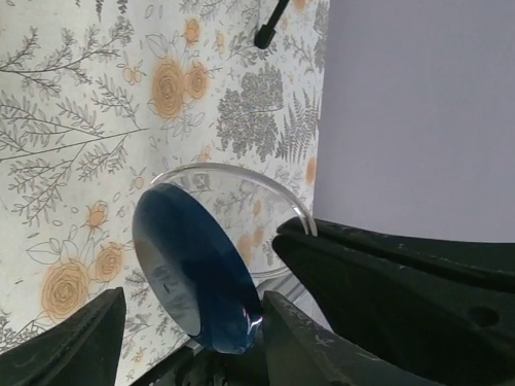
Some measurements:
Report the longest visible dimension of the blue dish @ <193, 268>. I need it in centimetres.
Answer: Maybe 7.0 cm.
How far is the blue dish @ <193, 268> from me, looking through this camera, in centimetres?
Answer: 15.6 cm or so.
